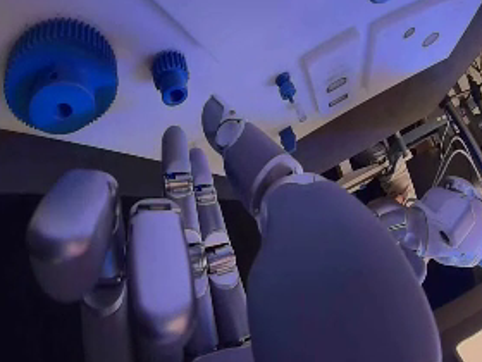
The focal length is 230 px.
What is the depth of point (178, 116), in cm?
18.5
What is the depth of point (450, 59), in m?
0.281
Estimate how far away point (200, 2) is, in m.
0.099
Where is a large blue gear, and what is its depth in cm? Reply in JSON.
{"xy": [61, 74], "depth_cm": 7.9}
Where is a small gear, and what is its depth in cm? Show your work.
Position in the image: (173, 71)
Edge pixels: (170, 50), (170, 106)
Size in pixels = 106 - 50 = 56 px
True size ~ 2.9 cm
Distance = focal length * true size / size in pixels = 230 * 2.9 / 56 = 11.9 cm
